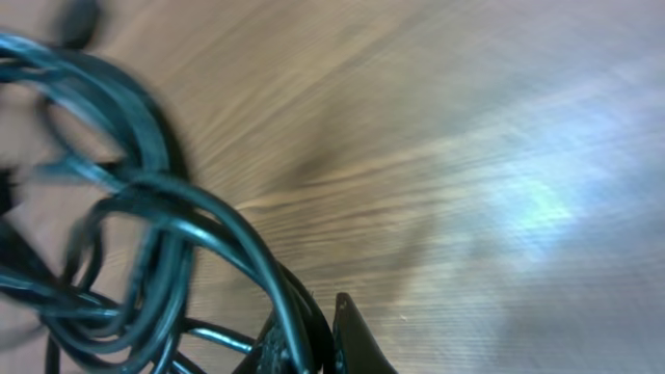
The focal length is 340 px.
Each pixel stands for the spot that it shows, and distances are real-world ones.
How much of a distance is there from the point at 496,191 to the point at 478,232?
1.09 inches

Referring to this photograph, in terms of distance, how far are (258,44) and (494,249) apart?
11.77 inches

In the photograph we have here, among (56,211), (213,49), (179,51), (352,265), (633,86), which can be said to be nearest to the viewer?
(633,86)

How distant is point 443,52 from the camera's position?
240mm

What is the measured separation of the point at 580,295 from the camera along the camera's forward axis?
0.589 ft

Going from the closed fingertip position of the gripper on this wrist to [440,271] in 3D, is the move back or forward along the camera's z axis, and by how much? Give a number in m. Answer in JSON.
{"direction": "forward", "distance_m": 0.127}

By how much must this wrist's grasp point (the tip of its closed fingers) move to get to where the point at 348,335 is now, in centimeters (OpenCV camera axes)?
(0.4, -0.4, -2.7)

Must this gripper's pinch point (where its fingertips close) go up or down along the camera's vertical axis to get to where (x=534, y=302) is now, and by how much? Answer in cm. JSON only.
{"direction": "down", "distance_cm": 3.2}

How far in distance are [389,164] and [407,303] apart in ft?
0.327

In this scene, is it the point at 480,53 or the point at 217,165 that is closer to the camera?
the point at 480,53

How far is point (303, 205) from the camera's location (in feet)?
0.962

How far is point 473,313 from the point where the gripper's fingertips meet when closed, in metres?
0.151

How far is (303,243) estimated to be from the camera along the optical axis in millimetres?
288

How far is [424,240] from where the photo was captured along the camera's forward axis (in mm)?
231

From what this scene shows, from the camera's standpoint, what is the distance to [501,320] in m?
0.199

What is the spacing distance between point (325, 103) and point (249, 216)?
0.428 feet

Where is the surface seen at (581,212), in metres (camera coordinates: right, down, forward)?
(0.139, 0.015, 0.184)

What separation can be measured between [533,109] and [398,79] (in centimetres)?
9.6

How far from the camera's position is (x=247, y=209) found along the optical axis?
331 mm

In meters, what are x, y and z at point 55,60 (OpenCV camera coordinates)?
(-0.080, -0.036, 0.097)

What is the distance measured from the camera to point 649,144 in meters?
0.172

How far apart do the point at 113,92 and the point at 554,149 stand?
0.710 feet

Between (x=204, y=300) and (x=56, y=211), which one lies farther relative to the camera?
(x=56, y=211)

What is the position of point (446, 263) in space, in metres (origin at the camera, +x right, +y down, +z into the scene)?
(0.077, 0.051, 0.221)

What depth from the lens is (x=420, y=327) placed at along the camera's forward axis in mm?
225

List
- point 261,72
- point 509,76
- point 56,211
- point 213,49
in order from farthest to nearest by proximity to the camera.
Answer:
point 56,211, point 213,49, point 261,72, point 509,76

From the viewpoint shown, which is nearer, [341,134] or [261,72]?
[341,134]
